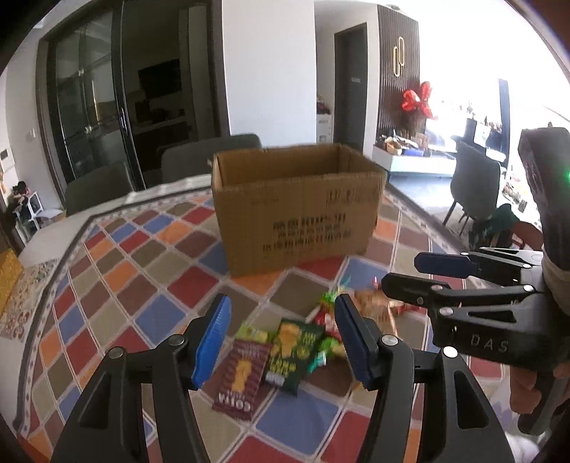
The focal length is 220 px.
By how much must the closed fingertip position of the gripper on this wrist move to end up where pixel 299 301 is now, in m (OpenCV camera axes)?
(0.024, 0.047, 0.162)

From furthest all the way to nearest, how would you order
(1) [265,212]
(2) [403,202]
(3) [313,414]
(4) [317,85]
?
(4) [317,85] → (2) [403,202] → (1) [265,212] → (3) [313,414]

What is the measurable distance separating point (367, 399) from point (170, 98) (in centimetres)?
376.0

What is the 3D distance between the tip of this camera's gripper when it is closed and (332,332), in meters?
0.137

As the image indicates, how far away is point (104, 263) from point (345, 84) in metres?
3.760

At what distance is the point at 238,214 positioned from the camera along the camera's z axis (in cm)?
25.6

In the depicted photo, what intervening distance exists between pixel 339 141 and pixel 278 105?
2.471m

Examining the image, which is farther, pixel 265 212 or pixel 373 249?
pixel 373 249

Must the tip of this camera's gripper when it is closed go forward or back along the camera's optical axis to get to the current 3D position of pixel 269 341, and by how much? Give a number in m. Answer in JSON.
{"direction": "forward", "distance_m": 0.104}

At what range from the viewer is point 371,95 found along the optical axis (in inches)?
81.33

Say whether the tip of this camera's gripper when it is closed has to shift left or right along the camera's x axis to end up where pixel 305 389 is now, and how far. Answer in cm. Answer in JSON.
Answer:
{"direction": "right", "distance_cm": 2.5}

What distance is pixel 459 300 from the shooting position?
7.7 centimetres

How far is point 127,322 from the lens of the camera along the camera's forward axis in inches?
10.07

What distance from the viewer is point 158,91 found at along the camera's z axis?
7.734 ft

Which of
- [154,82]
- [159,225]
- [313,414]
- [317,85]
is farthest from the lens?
[317,85]

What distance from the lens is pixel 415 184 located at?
2312mm

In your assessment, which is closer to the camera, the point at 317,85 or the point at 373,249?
the point at 373,249

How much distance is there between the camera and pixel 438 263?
0.491 ft

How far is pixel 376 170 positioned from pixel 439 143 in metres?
3.266

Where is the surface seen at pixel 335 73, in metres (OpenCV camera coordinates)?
(0.823, -2.648, 2.604)

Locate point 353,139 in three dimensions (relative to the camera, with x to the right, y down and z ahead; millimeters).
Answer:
(1094, -1597, 2997)

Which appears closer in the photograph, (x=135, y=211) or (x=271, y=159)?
(x=271, y=159)

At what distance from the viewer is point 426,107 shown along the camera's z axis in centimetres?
181.0

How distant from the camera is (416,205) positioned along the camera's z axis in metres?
0.489

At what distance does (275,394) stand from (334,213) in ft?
0.772

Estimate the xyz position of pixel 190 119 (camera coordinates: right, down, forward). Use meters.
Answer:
(-0.688, -0.922, 1.354)

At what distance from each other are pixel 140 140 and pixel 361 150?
330.2cm
